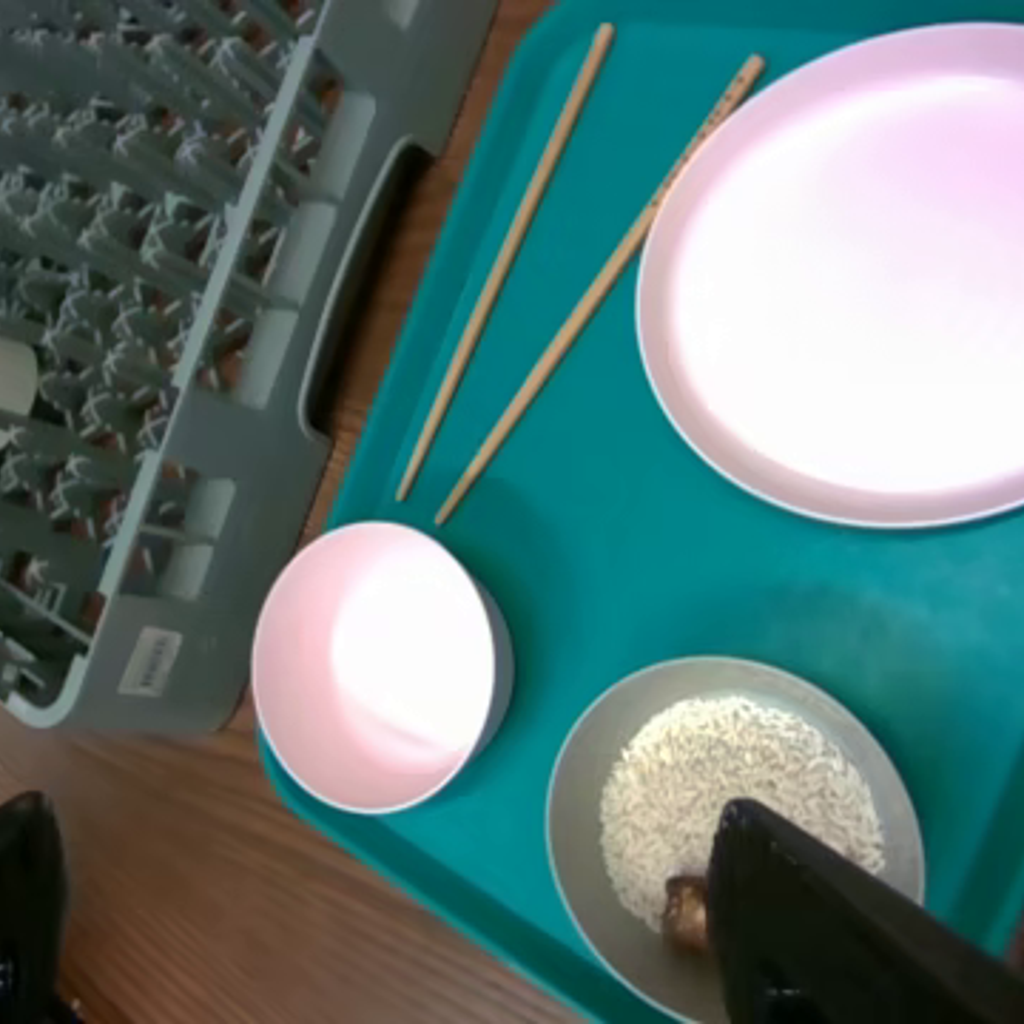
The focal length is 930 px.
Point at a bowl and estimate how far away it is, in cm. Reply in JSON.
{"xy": [379, 652], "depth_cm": 42.9}
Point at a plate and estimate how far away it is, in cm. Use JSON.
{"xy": [942, 254], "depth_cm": 33.5}
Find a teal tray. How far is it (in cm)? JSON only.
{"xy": [968, 627], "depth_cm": 31.6}
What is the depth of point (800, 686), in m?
0.321
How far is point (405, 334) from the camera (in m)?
0.447
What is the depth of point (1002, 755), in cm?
30.5
